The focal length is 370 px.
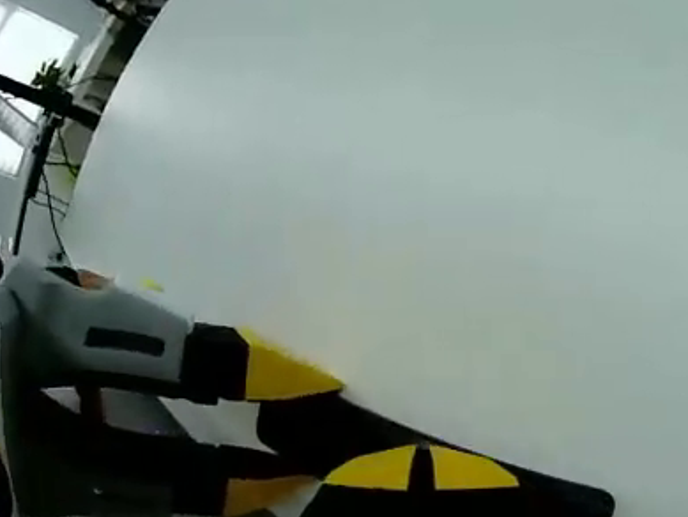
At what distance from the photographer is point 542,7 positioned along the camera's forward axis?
0.449ft

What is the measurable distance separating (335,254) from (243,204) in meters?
0.082

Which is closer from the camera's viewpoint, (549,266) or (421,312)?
(549,266)

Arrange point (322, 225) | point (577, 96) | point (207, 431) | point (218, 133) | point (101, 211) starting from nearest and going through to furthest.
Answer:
point (577, 96), point (322, 225), point (207, 431), point (218, 133), point (101, 211)

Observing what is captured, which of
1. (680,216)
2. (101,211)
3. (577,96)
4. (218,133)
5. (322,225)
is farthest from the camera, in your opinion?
(101,211)

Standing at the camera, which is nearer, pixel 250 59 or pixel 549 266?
pixel 549 266

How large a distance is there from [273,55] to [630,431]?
306 mm

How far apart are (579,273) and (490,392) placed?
0.054 metres

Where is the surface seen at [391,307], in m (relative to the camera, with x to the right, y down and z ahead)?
(0.019, 0.020, 0.151)

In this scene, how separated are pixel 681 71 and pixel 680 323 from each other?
0.109 m

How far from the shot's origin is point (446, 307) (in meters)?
0.138

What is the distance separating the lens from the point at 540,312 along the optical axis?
0.117 m

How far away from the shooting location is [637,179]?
4.06 inches

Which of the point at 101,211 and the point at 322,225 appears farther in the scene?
the point at 101,211

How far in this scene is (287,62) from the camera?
236 mm

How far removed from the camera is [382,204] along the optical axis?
0.538 feet

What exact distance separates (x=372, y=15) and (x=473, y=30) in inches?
2.98

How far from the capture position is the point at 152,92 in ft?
1.304

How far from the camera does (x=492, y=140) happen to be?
0.460ft

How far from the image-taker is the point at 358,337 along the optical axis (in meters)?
0.158

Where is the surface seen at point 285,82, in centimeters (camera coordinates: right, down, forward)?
(-4.3, -11.7, 23.0)

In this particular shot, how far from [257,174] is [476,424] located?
0.594 ft

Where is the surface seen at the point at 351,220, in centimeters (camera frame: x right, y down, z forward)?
(0.3, -1.7, 17.2)
